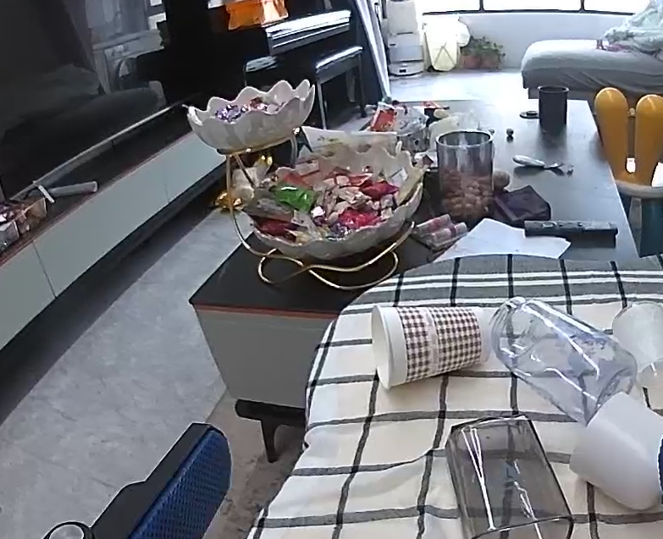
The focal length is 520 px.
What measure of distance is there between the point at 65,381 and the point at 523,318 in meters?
1.416

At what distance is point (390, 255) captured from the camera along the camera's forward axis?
82.9 centimetres

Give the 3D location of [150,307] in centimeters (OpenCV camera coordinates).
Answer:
(-61.2, 12.2, 166.8)

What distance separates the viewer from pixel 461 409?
0.411 metres

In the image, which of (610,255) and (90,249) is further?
(90,249)

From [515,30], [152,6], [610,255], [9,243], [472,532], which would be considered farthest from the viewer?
[515,30]

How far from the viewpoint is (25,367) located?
147.5 cm

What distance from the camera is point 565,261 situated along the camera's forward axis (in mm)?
565

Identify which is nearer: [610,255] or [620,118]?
[610,255]

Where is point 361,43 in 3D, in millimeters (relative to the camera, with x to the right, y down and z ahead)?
(143, -1485, 3210)

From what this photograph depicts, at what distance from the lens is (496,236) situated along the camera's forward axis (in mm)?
808

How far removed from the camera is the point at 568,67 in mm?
2191

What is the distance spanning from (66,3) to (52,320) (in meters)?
1.186

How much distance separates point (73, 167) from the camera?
1.837m

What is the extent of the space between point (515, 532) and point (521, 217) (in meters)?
0.644

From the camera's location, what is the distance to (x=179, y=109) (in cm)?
238.1

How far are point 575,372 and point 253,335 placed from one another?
54.8 centimetres

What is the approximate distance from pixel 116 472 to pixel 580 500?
105.9cm

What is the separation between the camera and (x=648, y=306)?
0.395 meters

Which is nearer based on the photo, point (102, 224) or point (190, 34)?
point (102, 224)

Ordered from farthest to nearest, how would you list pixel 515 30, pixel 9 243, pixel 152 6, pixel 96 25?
pixel 515 30 > pixel 152 6 > pixel 96 25 > pixel 9 243

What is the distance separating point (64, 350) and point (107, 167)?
2.349 ft

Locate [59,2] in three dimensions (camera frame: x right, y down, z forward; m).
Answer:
(-1.102, -0.997, 1.614)
